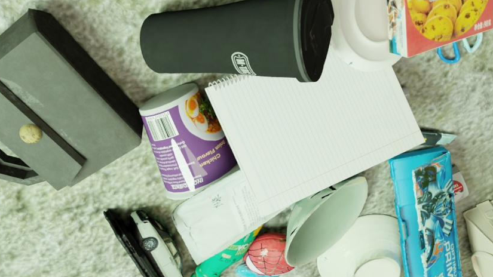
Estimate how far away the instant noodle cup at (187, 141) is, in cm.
73.6
